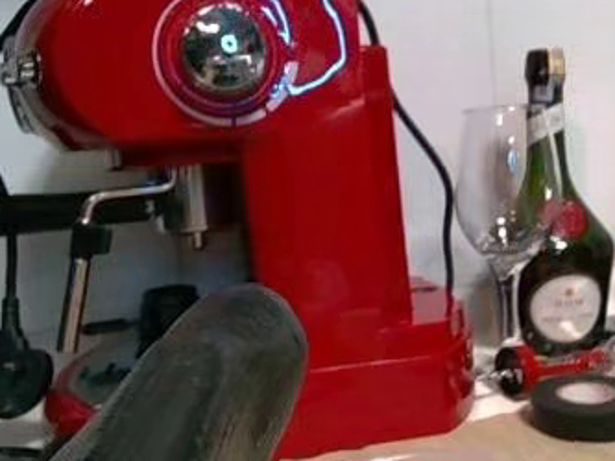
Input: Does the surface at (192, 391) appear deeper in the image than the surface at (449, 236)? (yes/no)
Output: no
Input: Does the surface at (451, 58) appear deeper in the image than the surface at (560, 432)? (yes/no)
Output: yes
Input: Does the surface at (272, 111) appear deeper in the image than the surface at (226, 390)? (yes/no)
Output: yes
